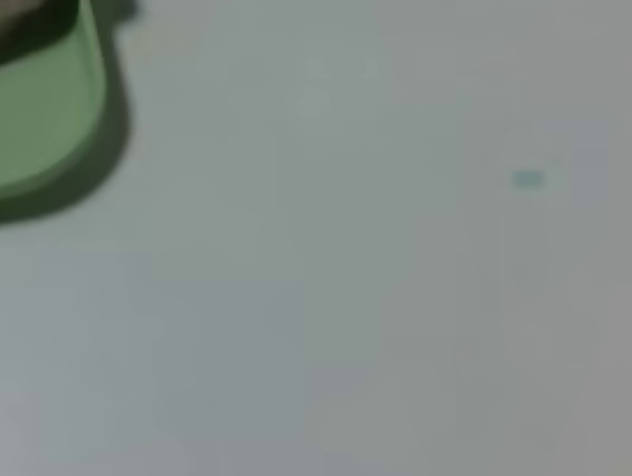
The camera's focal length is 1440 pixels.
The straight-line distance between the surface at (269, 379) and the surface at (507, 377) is 6.2 cm.
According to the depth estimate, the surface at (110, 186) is 40.5 cm from the camera.
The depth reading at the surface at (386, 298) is 39.6 cm.
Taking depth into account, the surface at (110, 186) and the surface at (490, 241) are 10.7 cm apart.
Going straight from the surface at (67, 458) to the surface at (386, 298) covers 9.6 cm.
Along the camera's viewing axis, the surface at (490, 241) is 40.7 cm out.
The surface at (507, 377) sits 38.8 cm from the camera.
